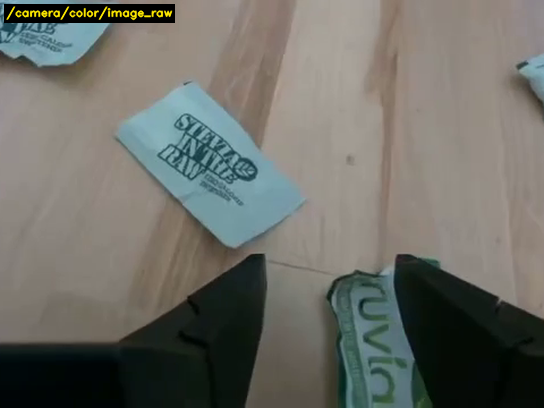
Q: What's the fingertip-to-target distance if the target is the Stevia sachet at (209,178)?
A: 1.9 in
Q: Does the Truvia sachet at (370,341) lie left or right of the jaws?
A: right
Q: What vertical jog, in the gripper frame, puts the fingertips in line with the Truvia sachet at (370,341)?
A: down by 0.8 in
